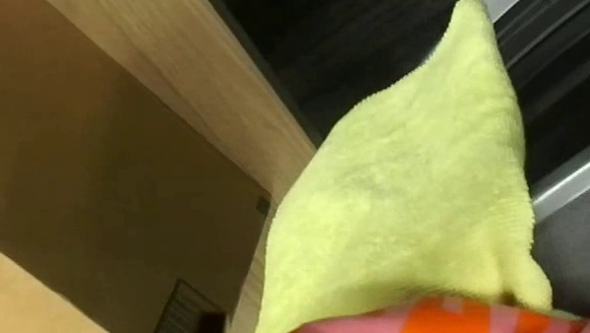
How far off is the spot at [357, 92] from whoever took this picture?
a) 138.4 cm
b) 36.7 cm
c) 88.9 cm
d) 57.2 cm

a)

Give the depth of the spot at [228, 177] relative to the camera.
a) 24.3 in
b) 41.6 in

a)

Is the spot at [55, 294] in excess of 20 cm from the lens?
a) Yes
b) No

a)

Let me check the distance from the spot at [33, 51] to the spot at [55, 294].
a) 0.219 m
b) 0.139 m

a)

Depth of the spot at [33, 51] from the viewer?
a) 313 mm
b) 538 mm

b)

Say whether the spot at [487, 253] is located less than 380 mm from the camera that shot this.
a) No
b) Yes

b)

